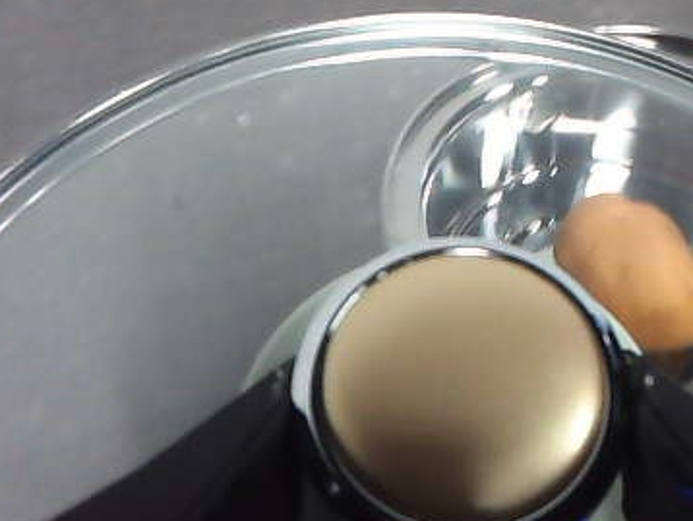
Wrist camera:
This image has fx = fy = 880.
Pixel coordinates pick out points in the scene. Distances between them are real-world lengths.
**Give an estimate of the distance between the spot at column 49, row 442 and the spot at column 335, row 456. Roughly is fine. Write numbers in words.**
forty-three centimetres

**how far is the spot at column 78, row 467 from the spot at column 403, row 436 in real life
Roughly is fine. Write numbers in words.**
forty-four centimetres

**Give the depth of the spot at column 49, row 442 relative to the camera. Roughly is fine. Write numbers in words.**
fifty centimetres

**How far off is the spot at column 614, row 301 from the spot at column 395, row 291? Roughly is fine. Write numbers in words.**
twenty-one centimetres

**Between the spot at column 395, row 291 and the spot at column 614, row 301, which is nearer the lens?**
the spot at column 395, row 291

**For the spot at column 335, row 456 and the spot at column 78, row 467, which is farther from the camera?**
the spot at column 78, row 467

